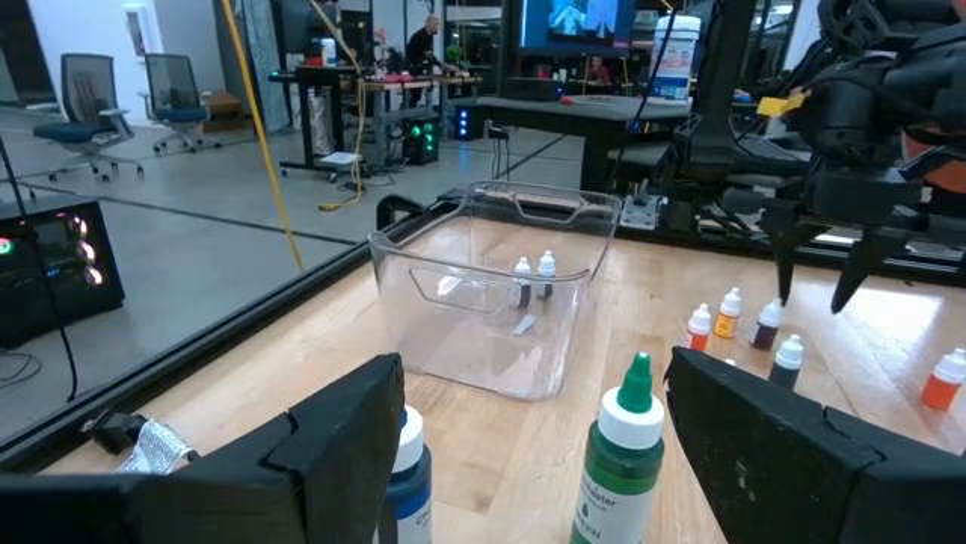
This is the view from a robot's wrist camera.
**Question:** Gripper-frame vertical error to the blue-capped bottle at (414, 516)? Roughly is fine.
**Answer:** In the tool frame, the vertical correction needed to align with the blue-capped bottle at (414, 516) is 11 cm down.

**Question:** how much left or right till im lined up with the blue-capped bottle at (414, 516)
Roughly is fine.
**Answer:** 4 cm to the left to line up with the blue-capped bottle at (414, 516).

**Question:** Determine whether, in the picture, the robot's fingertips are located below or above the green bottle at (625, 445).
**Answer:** The robot's fingertips appear above the green bottle at (625, 445) in the picture.

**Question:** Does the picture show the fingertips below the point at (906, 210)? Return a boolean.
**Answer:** True.

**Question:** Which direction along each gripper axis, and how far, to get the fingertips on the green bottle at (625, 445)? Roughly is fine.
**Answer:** The TCP reaches the green bottle at (625, 445) after a tool-frame translation of 5 cm to the right, 8 cm down and 8 cm forward.

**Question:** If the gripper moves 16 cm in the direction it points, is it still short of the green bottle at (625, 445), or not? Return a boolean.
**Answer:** false

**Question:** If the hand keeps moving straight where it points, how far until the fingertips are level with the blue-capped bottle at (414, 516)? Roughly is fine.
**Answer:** 7 cm in the pointing direction.

